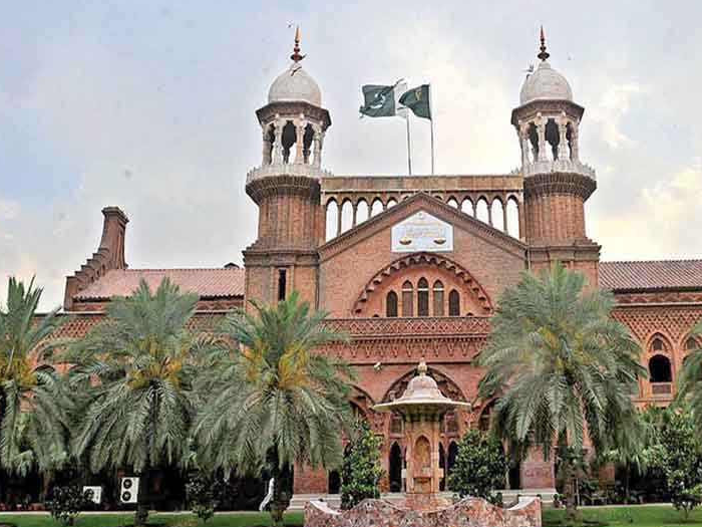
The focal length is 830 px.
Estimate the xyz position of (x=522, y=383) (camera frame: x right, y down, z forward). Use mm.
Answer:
(5535, 3881, 26120)

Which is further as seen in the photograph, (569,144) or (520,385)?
(569,144)

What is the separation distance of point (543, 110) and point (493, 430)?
19459 millimetres

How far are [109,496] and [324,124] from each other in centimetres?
2050

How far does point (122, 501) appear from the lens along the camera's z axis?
3574cm

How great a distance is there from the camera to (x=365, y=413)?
36.9 metres

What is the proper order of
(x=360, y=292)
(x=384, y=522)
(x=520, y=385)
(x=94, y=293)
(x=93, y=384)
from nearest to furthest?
(x=384, y=522) → (x=520, y=385) → (x=93, y=384) → (x=360, y=292) → (x=94, y=293)

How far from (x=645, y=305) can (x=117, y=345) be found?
83.6 feet

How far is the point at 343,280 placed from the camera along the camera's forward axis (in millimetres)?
39418

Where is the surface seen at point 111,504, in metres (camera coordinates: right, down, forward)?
(-10.29, 10.45, 37.05)

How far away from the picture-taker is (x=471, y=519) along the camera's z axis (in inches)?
732

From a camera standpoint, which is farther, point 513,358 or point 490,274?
point 490,274

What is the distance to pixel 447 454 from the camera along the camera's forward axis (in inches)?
1440

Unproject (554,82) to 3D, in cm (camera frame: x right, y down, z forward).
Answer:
(1043, -930, 4177)

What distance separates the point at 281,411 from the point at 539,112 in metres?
22.2

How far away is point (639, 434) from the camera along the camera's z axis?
86.6 feet

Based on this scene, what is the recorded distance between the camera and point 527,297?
27356mm

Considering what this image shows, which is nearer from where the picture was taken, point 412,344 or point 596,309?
point 596,309

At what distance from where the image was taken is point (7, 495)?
128 ft

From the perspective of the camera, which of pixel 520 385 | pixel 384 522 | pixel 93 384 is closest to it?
pixel 384 522

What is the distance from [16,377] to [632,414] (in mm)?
21114

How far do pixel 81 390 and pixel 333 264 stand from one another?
43.9 ft

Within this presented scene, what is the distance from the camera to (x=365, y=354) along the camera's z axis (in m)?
36.9
